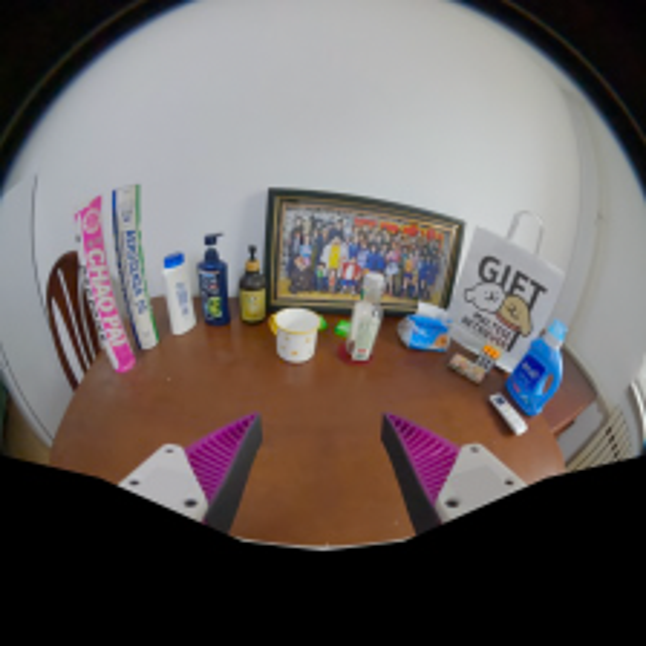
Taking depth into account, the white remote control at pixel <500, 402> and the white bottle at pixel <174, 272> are 33 inches apart.
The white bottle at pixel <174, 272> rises 7 inches from the table.
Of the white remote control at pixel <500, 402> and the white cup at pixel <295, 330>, the white cup is taller.
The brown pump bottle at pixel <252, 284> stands 6 inches high.
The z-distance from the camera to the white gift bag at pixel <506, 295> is 22 inches.
